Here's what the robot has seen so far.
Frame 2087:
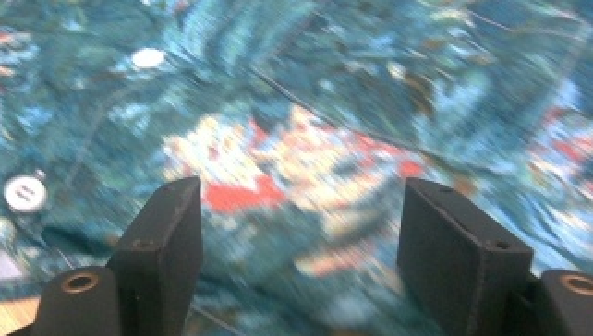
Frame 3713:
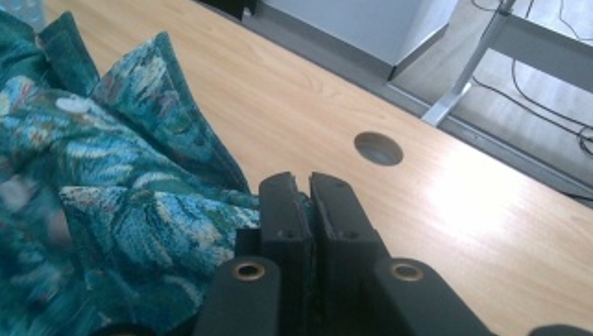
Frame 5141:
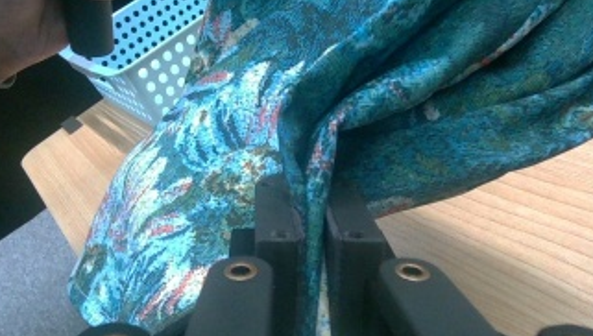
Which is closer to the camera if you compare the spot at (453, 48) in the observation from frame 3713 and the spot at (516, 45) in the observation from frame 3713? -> The spot at (516, 45) in the observation from frame 3713
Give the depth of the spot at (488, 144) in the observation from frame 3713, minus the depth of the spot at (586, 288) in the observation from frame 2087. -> 160.0 centimetres
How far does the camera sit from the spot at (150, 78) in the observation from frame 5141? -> 38.0 centimetres
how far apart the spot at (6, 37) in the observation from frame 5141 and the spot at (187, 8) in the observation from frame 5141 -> 42.5 centimetres
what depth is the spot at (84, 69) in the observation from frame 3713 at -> 18.3 centimetres
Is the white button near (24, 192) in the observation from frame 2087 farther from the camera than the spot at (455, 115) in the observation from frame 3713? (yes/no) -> No
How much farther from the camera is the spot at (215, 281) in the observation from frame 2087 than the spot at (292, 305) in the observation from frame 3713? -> 5.2 centimetres
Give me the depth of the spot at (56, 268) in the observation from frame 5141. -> 127.1 centimetres
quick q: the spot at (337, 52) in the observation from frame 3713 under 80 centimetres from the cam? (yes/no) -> No
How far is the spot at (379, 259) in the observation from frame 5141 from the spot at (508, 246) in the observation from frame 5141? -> 17.0 centimetres
